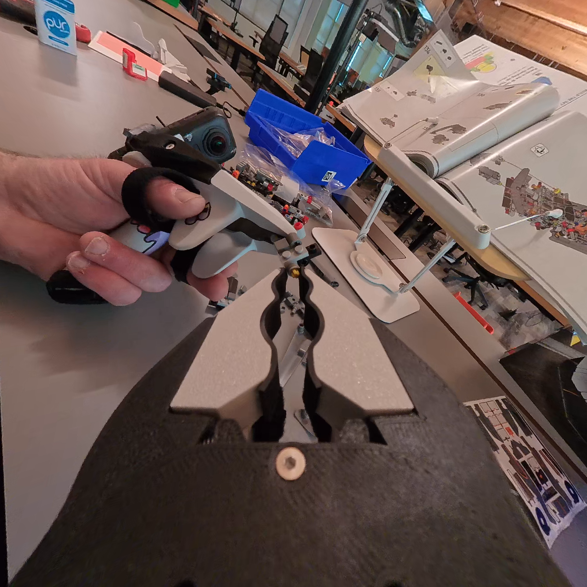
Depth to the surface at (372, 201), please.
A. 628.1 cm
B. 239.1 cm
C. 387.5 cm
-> C
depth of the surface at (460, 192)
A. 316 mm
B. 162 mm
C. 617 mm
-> A
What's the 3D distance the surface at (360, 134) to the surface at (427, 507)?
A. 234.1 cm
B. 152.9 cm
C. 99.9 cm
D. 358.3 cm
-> C
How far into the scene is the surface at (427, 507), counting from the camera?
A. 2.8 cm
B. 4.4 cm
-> B
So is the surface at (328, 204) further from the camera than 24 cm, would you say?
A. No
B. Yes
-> B
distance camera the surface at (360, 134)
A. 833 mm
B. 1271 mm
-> A
